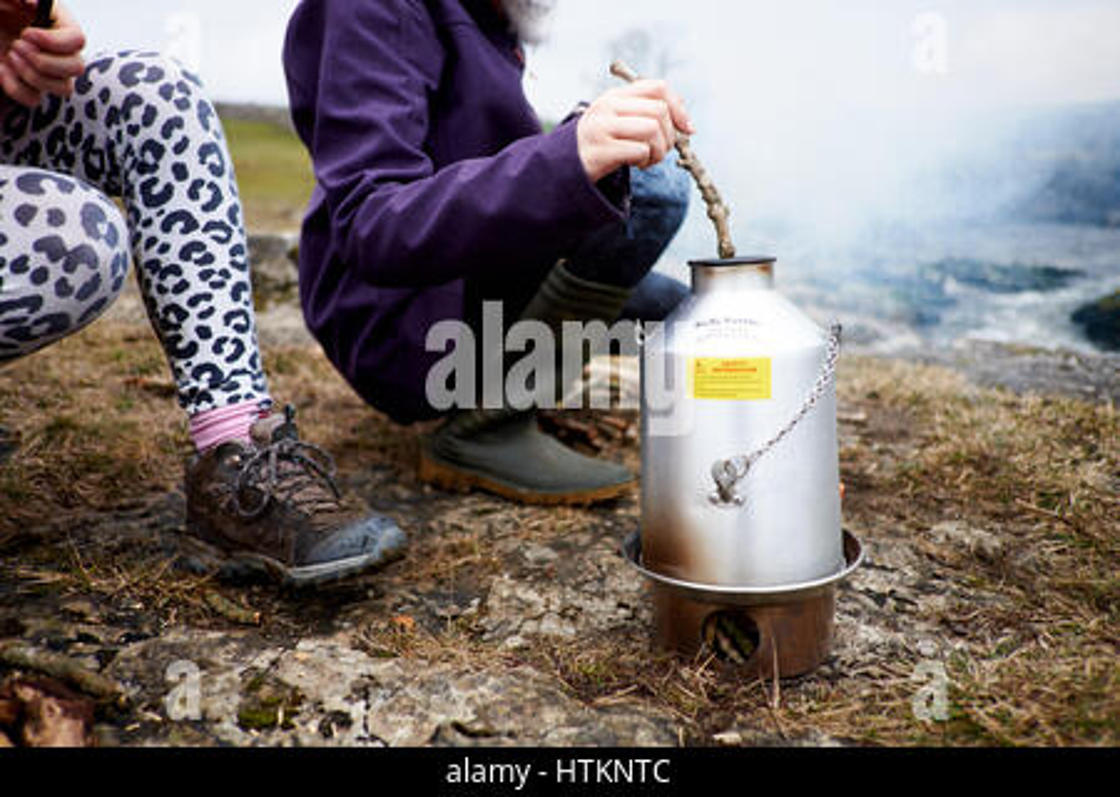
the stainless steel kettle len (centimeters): 26
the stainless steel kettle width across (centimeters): 15
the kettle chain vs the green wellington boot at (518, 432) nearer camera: kettle chain
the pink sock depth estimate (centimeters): 114
